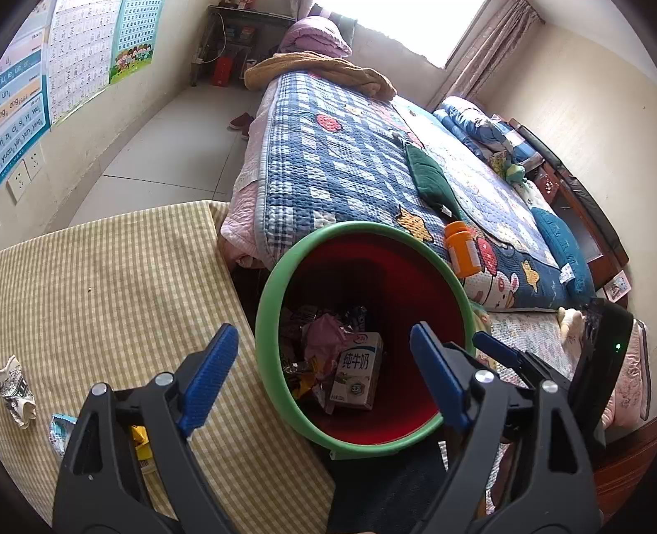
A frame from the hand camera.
What depth would a depth sensor at the camera report for the white milk carton seen at [355, 375] (millimetres)? Answer in a sentence. Answer: The camera depth at the white milk carton seen at [355, 375] is 325 millimetres.
What is the distance between the camera and the yellow wrapper seen at [305, 377] (millimetres)? Answer in a sentence. Answer: In this image, the depth of the yellow wrapper seen at [305, 377] is roughly 292 millimetres.
If you stretched a string from the quilted bed seen at [348, 164] straight to the yellow wrapper seen at [305, 377], how long would it be (millimetres)? Answer in a sentence. Answer: The direct distance between the quilted bed seen at [348, 164] and the yellow wrapper seen at [305, 377] works out to 411 millimetres.
Is the quilted bed seen at [348, 164] out past 700 millimetres from the camera? Answer: No.
how far the white milk carton seen at [355, 375] from the orange bottle seen at [462, 253]
[millimetres] Answer in a sentence. Answer: The straight-line distance between the white milk carton seen at [355, 375] and the orange bottle seen at [462, 253] is 320 millimetres.
how far away is the surface at [314, 353] from the surface at [404, 205]
[millimetres] Answer in a sentence. Answer: The real-world distance between the surface at [404, 205] and the surface at [314, 353] is approximately 359 millimetres.
What's the straight distance from the surface at [536, 273] over to the surface at [524, 348] (millimetres)? Answer in a sentence. Answer: Measured in 3D, the distance from the surface at [536, 273] to the surface at [524, 348] is 371 millimetres.
Give me the depth of the surface at [524, 348]. [millimetres] Answer in a sentence. Answer: The camera is separated from the surface at [524, 348] by 571 millimetres.
